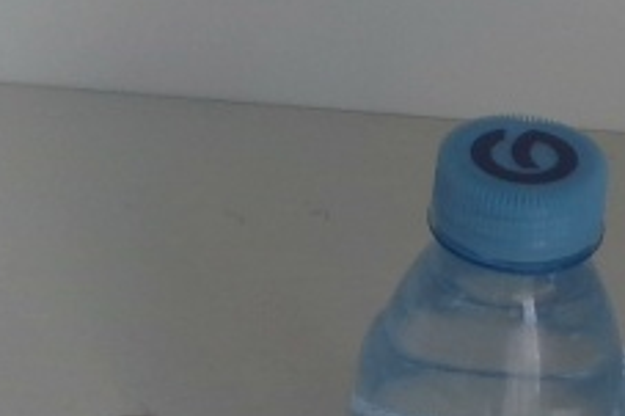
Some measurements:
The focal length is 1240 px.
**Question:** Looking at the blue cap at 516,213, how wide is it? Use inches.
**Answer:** Somewhere near 1.2 inches.

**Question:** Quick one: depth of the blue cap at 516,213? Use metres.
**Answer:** It's 0.208 metres away.

